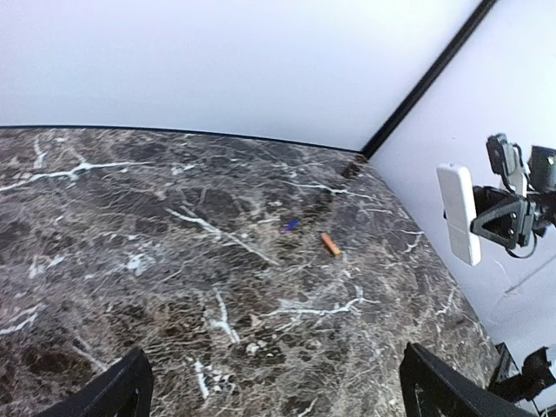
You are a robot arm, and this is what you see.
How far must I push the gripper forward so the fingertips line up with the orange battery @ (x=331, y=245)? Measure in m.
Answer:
Looks like 0.359 meters.
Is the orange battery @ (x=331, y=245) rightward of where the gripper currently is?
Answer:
Yes
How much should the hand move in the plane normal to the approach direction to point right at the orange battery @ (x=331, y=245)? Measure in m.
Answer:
The gripper should go 0.096 meters right and 0.165 meters down.
